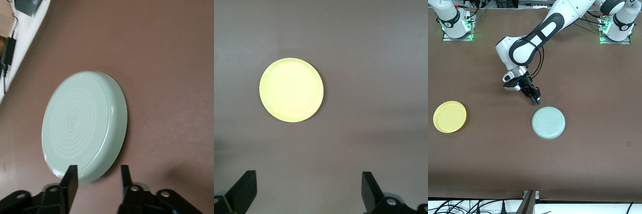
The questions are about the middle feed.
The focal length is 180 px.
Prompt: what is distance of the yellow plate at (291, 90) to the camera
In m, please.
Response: Its depth is about 0.525 meters.

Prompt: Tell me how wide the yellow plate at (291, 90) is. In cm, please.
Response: Approximately 18.6 centimeters.

